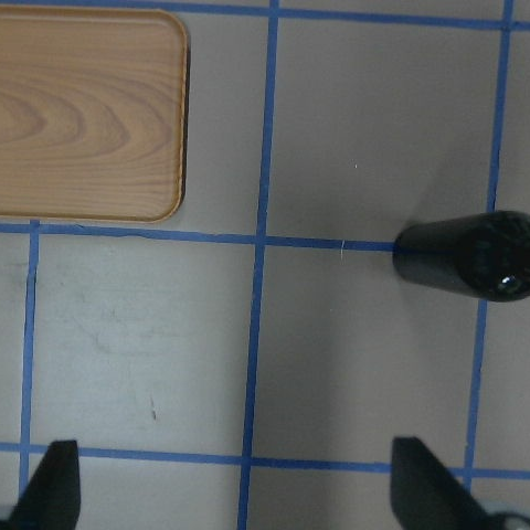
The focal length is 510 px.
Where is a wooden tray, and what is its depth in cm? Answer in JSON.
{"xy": [32, 110], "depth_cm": 53.7}
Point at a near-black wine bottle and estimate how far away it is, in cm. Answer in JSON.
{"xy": [484, 256], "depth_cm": 37.9}
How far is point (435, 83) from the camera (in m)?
0.534
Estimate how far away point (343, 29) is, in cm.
53.2
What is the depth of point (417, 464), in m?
0.129
